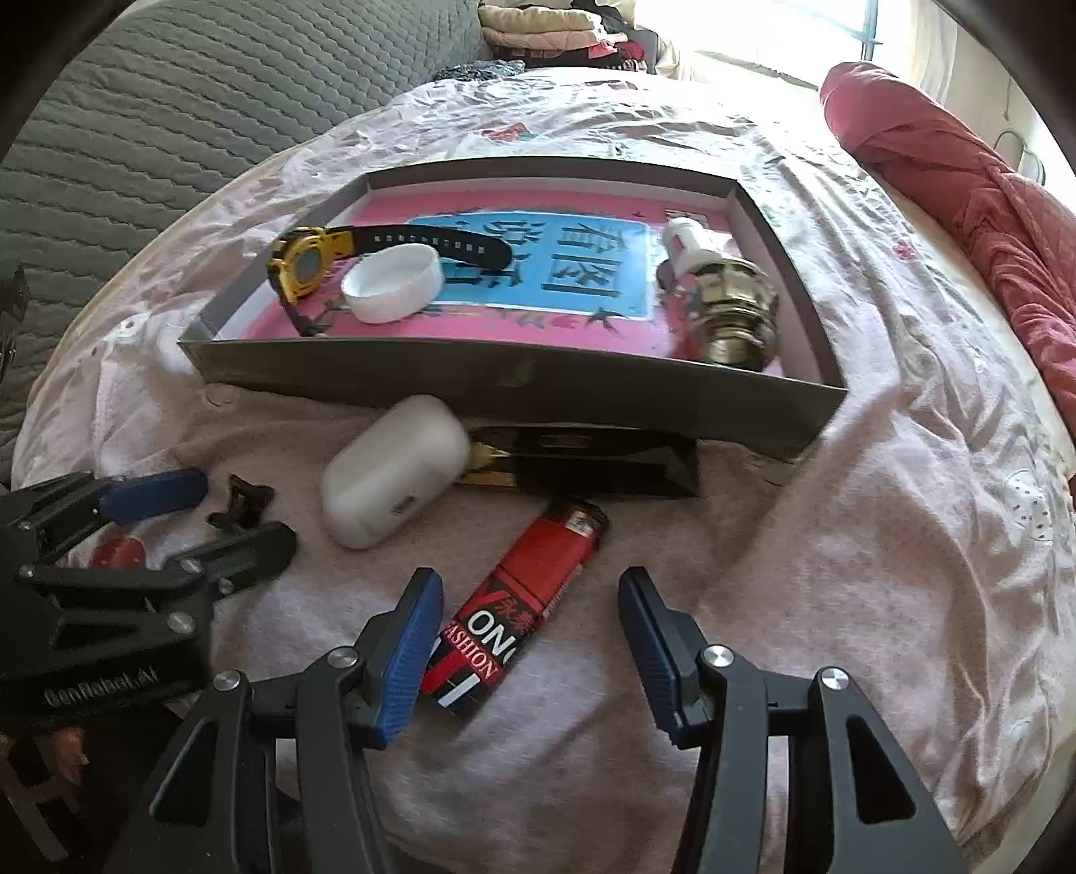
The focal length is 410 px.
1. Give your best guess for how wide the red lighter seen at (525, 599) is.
2.1 centimeters
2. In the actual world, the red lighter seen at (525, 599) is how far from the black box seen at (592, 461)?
4.7 centimeters
